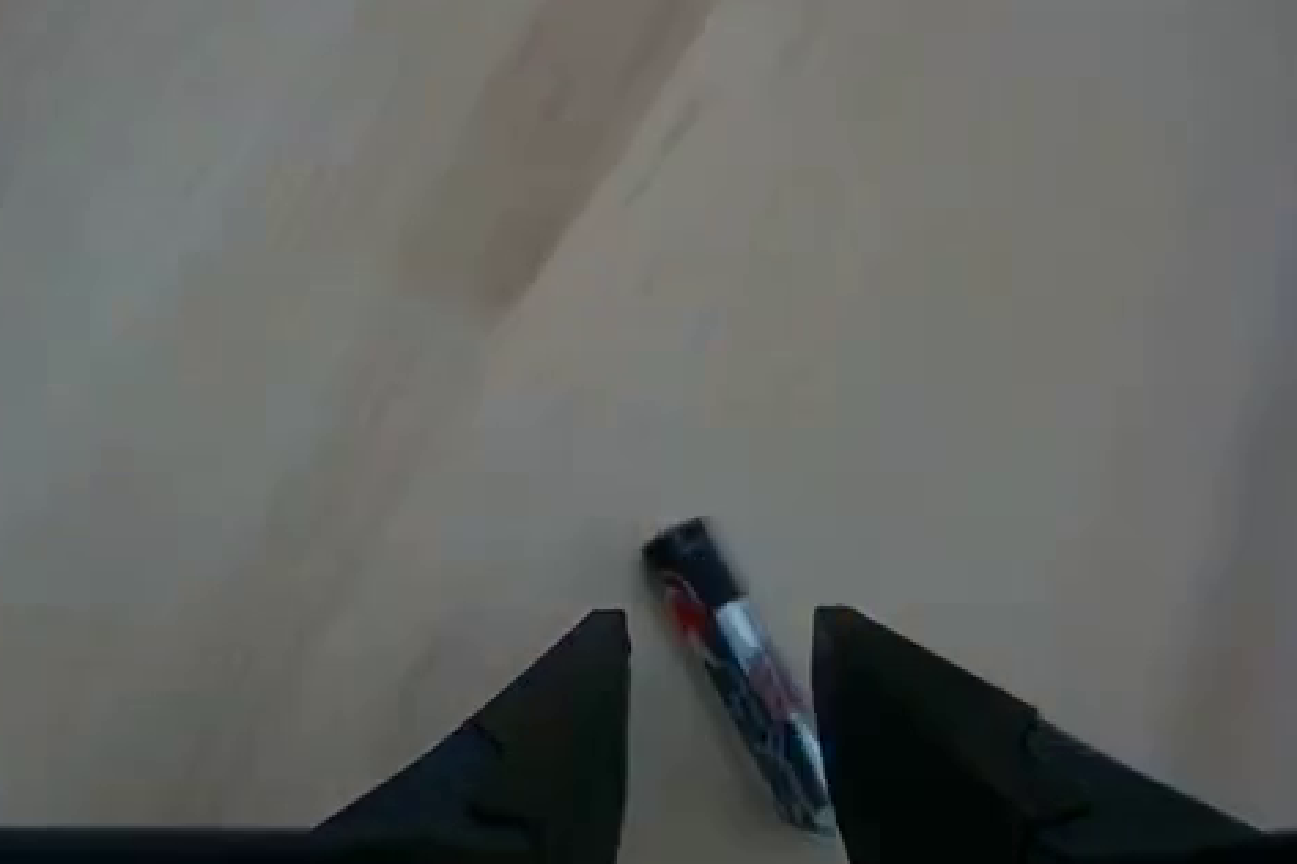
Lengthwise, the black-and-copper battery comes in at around 0.045 m.
